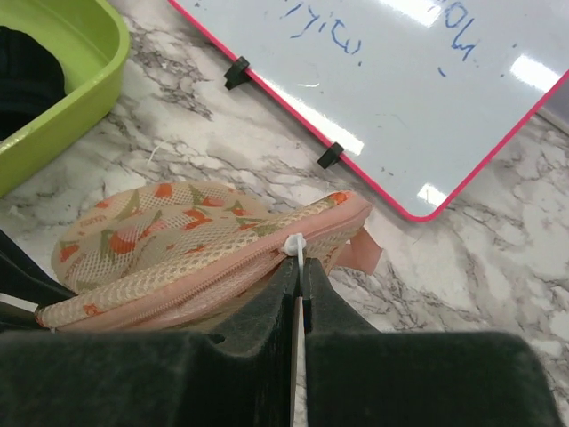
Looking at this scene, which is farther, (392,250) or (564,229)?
(564,229)

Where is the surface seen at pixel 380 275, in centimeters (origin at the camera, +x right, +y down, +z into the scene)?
(10.4, 6.7, 41.0)

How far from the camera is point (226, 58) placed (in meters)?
0.489

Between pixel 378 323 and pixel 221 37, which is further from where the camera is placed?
pixel 221 37

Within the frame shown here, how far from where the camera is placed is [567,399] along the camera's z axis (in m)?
0.387

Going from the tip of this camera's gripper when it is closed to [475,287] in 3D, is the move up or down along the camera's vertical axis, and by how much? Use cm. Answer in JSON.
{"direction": "down", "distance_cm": 6.6}

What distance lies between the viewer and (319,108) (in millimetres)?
429

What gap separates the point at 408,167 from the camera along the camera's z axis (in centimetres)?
41.1

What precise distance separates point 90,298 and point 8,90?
0.305 metres

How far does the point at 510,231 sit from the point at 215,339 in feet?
1.596

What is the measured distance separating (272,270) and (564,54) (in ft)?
1.377

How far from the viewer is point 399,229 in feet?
1.427

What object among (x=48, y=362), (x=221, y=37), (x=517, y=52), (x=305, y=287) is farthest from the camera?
(x=221, y=37)

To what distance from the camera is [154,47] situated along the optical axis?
47.8 cm

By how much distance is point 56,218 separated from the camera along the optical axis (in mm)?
384

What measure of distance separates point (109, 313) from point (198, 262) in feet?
0.119

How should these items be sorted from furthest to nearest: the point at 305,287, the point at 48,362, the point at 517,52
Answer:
the point at 517,52 → the point at 305,287 → the point at 48,362

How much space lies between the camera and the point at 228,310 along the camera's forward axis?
14.1 cm

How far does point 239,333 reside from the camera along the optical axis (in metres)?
0.077

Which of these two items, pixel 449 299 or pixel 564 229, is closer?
pixel 449 299

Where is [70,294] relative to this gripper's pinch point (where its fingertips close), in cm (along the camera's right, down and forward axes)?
(-9.5, 1.5, 1.8)

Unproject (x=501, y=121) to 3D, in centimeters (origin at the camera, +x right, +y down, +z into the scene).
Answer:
(23.1, -9.8, 39.0)

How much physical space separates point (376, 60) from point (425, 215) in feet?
0.588

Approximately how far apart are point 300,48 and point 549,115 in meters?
0.405

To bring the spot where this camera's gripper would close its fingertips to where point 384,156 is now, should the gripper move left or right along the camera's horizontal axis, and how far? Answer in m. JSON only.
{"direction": "right", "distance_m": 0.103}

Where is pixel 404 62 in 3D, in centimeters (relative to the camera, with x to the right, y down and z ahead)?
(13.1, -16.4, 41.0)

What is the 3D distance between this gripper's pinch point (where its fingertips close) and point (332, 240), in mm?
19
